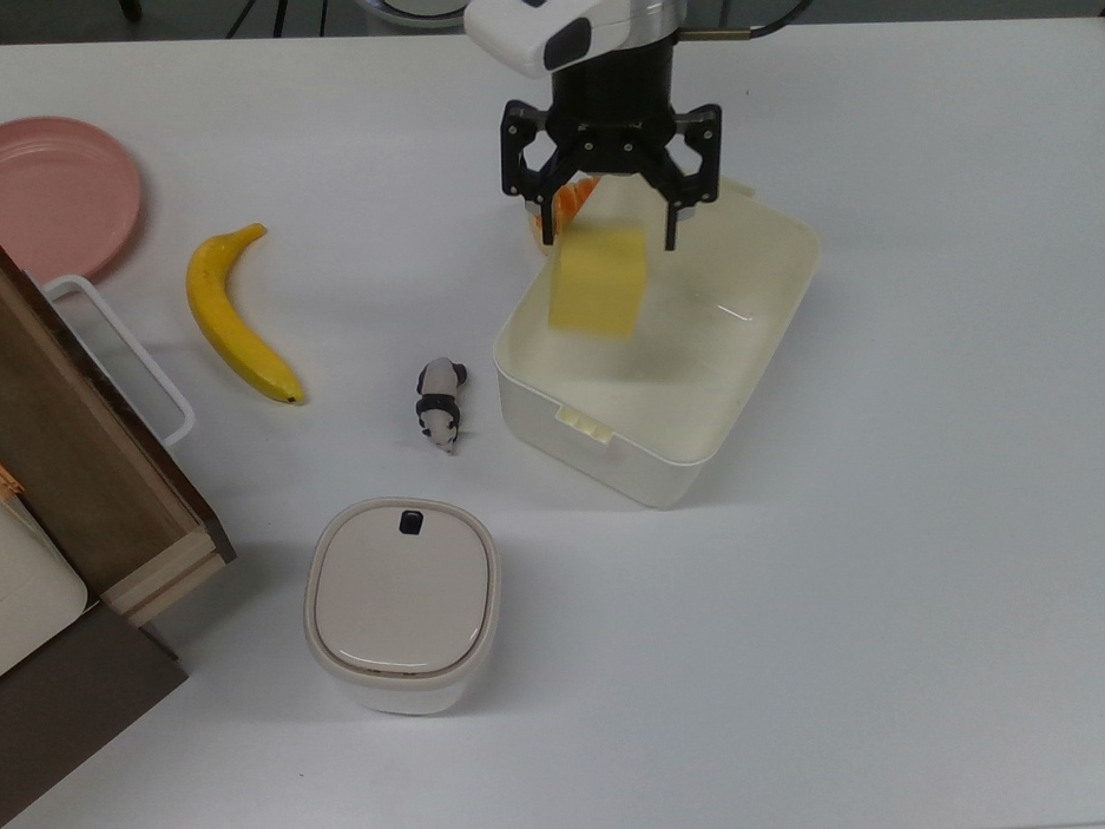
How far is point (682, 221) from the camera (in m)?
0.72
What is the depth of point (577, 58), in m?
0.61
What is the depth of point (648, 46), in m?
0.61
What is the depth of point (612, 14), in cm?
57.2
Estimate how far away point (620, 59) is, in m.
0.61
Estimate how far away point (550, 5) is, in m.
0.57
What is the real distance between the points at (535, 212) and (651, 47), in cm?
15.6
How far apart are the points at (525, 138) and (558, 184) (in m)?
0.04
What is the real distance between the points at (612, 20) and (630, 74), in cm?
4.5
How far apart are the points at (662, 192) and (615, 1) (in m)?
0.16
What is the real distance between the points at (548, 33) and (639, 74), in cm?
7.8
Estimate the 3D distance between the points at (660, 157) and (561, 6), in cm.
16.4
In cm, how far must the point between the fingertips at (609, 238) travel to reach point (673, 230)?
4.8
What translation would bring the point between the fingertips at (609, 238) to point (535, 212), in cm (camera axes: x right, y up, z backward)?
-5.3, 1.5, 1.7
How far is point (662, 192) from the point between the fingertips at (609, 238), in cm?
6.3
